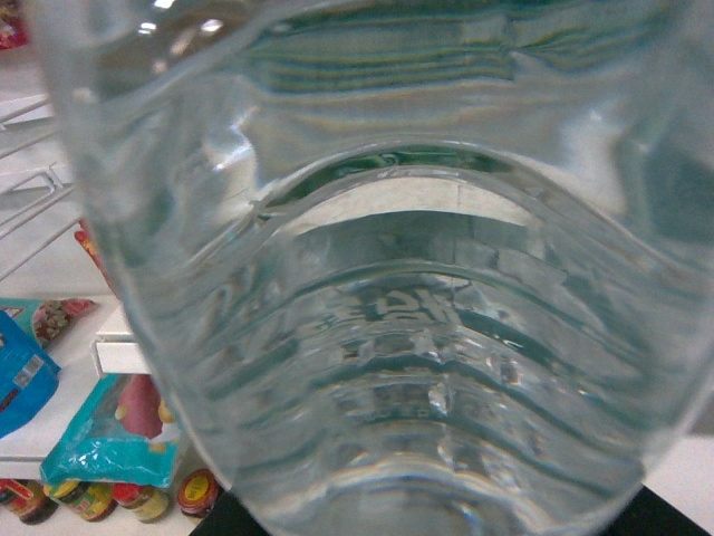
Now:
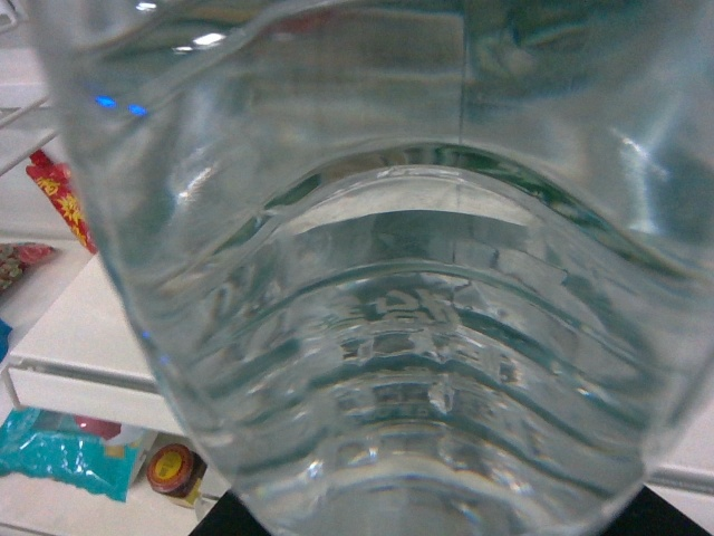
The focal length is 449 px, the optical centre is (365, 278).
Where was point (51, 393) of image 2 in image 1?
[127, 357]
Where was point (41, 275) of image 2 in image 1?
[83, 324]
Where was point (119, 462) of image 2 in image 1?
[162, 455]
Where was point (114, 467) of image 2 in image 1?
[158, 459]
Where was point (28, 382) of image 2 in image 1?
[110, 350]
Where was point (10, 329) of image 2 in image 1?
[59, 369]
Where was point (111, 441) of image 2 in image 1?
[154, 440]
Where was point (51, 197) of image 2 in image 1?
[94, 256]
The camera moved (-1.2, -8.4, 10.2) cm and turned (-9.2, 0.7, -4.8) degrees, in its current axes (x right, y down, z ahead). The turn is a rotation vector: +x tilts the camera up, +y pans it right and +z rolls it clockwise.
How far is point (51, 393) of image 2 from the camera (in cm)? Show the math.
Same point in image 1: (127, 357)
Lens distortion: small
With the camera's turn undone = (127, 357) rotated by (9.2, -0.7, 4.8) degrees = (120, 264)
Disparity in y = 264 - 393 = -129 px
Pixels from centre = 264 - 278 = -14 px
Depth = (focal length × move down - pixels from centre × move ahead) / disparity = (449 × (-8.4) - (-14) × 10.2) / (-129) = (-3771.6 - (-142.8)) / (-129) = -3628.8 / (-129) = 28.1 cm
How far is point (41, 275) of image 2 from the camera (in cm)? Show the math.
Same point in image 1: (83, 324)
Lens distortion: small
With the camera's turn undone = (83, 324) rotated by (9.2, -0.7, 4.8) degrees = (75, 228)
Disparity in y = 228 - 275 = -47 px
Pixels from centre = 228 - 278 = -50 px
Depth = (focal length × move down - pixels from centre × move ahead) / disparity = (449 × (-8.4) - (-50) × 10.2) / (-47) = (-3771.6 - (-510)) / (-47) = -3261.6 / (-47) = 69.4 cm
